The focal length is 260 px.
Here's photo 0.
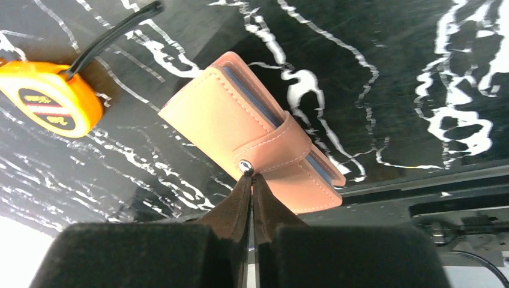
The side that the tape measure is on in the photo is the left.
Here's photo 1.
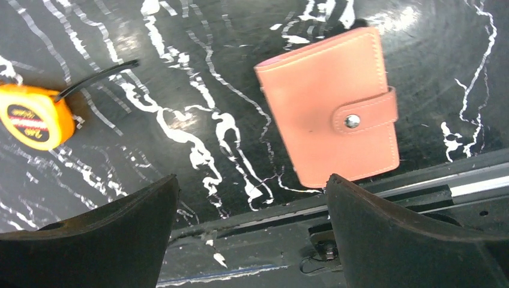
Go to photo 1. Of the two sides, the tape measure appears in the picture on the left.
